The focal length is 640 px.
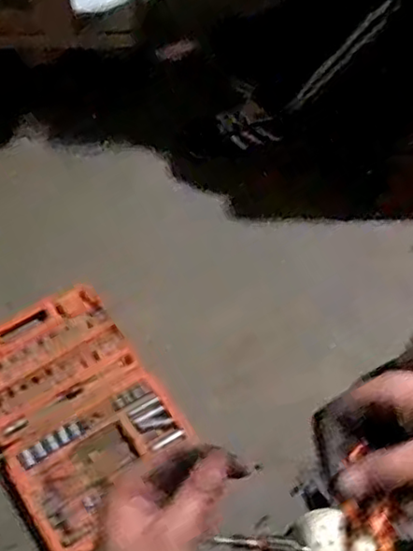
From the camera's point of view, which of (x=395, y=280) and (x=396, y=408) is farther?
(x=395, y=280)

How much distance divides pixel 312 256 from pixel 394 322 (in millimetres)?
189

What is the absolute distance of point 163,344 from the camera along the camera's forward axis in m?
1.190

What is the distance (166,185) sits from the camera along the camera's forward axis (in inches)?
48.46

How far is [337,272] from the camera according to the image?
1170mm

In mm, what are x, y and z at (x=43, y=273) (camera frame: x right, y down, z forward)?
(-306, -3, 1213)

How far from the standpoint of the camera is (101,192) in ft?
4.095

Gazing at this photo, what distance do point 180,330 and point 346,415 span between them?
2.764 ft

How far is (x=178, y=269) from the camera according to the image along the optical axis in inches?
47.80

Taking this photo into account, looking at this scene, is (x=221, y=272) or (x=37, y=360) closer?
(x=37, y=360)

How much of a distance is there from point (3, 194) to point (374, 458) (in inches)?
41.76

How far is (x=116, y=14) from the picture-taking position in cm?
138.9

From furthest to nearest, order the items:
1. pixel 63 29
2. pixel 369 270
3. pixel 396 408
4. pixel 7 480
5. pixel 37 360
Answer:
1. pixel 63 29
2. pixel 369 270
3. pixel 37 360
4. pixel 7 480
5. pixel 396 408

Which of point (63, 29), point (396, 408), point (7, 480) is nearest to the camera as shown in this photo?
point (396, 408)

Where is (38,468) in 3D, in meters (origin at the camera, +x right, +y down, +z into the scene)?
(-0.247, 0.285, 0.936)

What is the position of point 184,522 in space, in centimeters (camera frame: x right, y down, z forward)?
(-1.2, 13.7, 34.9)

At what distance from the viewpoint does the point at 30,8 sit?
48.77 inches

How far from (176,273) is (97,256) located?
15.8 cm

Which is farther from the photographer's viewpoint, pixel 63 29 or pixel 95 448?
pixel 63 29

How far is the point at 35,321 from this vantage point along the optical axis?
1.069m

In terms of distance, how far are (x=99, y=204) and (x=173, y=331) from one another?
28.4cm

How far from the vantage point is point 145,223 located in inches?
48.72

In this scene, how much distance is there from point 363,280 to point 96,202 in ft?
1.722
